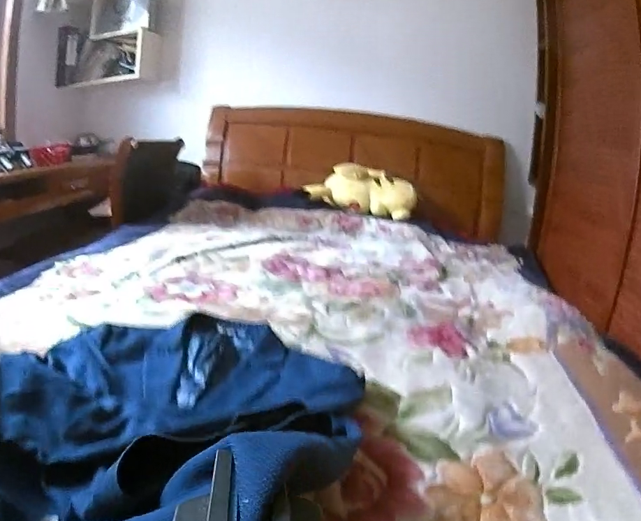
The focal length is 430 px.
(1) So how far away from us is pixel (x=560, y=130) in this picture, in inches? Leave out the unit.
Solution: 57.6
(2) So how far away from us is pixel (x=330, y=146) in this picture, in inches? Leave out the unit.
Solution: 80.6
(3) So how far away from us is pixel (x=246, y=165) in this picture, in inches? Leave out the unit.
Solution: 82.3
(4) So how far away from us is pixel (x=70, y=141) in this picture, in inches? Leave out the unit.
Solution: 85.4
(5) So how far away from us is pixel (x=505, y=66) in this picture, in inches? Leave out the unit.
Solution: 74.6
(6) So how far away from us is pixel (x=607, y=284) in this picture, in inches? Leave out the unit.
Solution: 38.5
